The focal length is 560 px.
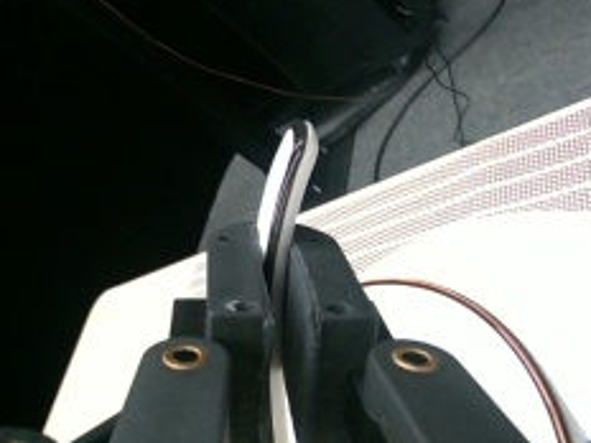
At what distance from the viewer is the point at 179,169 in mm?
1532

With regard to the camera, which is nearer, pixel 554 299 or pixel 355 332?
pixel 355 332

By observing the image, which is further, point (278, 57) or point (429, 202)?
point (278, 57)

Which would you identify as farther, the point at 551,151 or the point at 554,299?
the point at 551,151

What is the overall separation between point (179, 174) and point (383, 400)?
4.946 ft

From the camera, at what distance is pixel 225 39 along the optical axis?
1562mm

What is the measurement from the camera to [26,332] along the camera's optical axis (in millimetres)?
1090

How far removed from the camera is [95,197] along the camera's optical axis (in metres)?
1.29

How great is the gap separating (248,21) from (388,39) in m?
0.39

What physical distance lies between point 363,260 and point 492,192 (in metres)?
0.07

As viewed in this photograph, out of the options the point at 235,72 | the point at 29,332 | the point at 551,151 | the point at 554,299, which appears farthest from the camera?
the point at 235,72

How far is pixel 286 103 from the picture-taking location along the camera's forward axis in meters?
1.72

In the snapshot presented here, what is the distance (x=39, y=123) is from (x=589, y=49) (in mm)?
1171

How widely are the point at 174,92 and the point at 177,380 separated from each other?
1471 millimetres

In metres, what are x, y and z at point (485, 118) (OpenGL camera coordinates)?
(0.412, 0.228, -1.304)

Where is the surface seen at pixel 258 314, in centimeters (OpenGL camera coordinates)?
(-0.5, -1.3, -7.6)

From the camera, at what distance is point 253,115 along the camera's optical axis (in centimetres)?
162.2

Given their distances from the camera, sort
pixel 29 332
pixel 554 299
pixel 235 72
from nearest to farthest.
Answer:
pixel 554 299 → pixel 29 332 → pixel 235 72

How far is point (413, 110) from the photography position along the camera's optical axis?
1.50 m

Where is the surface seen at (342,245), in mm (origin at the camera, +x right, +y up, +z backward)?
(24, -13, -306)

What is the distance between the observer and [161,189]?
1.46 metres

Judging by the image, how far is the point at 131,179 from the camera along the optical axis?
1394 mm

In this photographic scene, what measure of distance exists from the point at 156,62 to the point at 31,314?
697 mm
